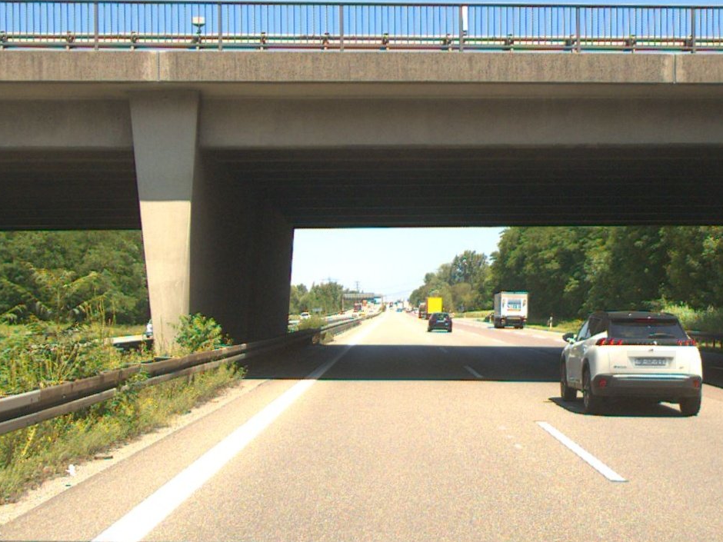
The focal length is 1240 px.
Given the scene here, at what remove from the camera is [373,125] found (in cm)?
2688

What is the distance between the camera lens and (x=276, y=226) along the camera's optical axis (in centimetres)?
4414

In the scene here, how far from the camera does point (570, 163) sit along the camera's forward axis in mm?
32431

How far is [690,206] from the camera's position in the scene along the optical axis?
47007 mm

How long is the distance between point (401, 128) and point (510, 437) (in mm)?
12825

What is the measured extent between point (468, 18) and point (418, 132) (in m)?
2.61

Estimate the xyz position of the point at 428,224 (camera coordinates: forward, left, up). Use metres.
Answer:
(52.02, -2.81, 1.85)

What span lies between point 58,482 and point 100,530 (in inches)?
106

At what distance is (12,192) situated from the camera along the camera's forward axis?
4043cm

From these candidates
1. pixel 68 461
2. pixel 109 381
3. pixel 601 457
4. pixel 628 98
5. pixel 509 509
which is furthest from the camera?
pixel 628 98

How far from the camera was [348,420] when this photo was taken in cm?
1739

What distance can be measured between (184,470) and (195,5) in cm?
1546

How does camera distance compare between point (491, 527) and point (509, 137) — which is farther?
point (509, 137)

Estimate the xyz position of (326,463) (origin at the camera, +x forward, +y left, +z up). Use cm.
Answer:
(1241, 35, -184)

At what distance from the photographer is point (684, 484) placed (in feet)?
36.1

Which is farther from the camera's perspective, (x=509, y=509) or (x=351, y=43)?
(x=351, y=43)

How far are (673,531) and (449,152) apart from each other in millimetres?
21361

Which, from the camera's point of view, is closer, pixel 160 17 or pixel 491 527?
pixel 491 527

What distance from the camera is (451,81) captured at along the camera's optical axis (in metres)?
25.5

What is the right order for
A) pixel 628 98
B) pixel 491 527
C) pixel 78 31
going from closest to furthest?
pixel 491 527 → pixel 78 31 → pixel 628 98

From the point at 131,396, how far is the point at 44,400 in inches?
132

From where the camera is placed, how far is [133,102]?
26167 millimetres

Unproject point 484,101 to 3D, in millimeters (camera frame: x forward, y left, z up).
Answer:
(26953, -2672, 3504)
